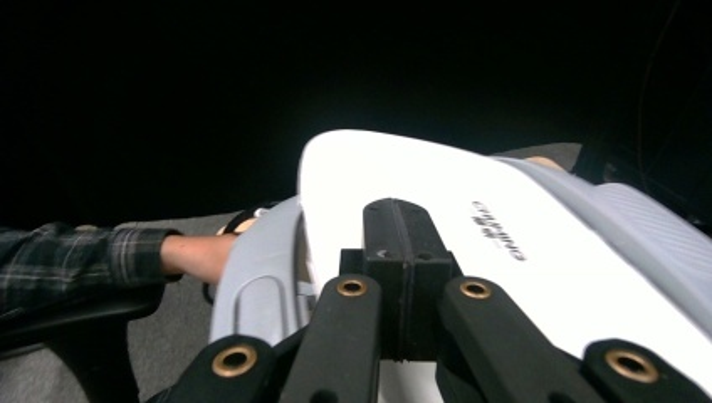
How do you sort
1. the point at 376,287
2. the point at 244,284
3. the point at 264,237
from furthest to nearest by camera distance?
the point at 264,237 > the point at 244,284 > the point at 376,287

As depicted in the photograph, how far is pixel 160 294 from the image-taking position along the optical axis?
0.44 meters

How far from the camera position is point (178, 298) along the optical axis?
4.451 ft

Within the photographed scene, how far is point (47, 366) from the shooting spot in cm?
125.4

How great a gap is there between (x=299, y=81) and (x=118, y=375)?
3.233 ft

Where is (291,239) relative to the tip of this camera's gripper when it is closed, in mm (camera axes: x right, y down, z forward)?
(-41, 13, 71)

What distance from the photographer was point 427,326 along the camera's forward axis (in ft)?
0.27

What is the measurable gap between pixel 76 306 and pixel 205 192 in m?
1.10

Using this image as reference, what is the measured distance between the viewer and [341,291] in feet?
0.23

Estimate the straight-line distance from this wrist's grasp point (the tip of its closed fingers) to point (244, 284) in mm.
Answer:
85

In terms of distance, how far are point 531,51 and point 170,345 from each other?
1613mm

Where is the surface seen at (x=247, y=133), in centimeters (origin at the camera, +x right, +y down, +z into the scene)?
(-39.2, -24.7, 133.0)

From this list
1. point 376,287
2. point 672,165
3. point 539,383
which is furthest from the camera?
point 672,165

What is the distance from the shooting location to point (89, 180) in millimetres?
1355

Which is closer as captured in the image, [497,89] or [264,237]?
[264,237]

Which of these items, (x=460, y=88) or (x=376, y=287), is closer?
(x=376, y=287)

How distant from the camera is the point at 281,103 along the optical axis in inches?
50.24

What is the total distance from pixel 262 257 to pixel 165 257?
0.938ft

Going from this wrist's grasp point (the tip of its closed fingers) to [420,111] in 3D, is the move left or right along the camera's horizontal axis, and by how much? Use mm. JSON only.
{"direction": "right", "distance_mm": 237}

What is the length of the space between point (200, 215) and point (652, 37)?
5.923ft

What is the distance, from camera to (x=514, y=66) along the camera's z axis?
1.33 meters

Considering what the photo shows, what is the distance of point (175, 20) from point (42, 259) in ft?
3.06

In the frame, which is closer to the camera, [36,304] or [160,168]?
[36,304]

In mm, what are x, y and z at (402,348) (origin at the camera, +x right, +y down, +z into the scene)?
(11, 33, 83)

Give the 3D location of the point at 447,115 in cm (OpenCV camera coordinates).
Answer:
(35.4, -33.1, 140.3)

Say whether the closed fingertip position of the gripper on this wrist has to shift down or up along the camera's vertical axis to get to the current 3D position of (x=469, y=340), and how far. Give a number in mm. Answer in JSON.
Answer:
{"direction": "down", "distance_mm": 17}

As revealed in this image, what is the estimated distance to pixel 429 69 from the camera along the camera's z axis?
1.28 meters
